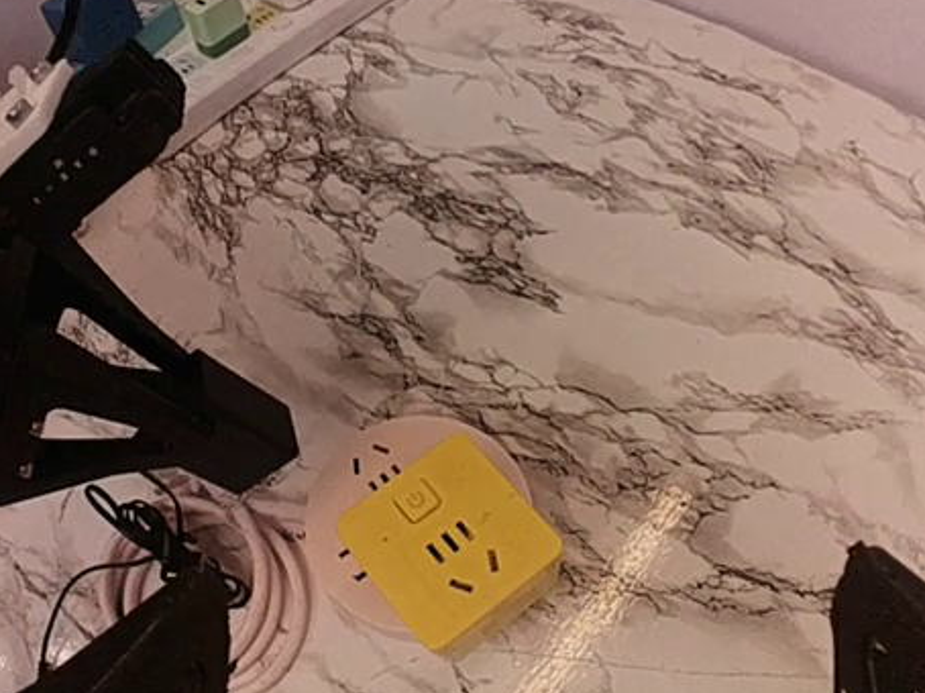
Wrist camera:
gripper tip distance to the yellow plug cube: 5 inches
